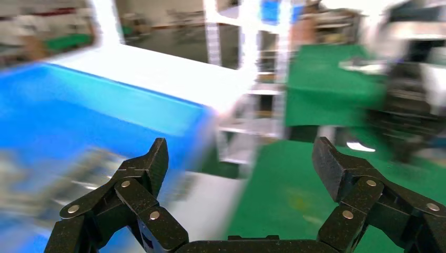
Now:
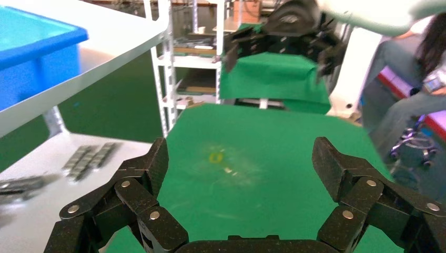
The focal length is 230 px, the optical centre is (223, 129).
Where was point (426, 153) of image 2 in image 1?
out of view
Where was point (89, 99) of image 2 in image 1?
hidden
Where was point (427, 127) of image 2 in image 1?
out of view
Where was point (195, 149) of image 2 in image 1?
[275, 193]
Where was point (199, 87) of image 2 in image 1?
[256, 110]
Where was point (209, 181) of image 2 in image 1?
[293, 230]
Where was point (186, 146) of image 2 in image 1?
[265, 188]
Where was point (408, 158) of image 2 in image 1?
out of view
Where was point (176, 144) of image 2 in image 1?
[255, 185]
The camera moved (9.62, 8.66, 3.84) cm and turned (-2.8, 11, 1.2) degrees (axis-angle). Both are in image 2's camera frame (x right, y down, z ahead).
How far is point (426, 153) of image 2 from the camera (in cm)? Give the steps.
In image 1: out of view, so can't triangulate
Depth by eye ≈ 195.4 cm
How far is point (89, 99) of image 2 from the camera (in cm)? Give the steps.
In image 1: hidden, so can't triangulate
Depth by eye ≈ 232.1 cm
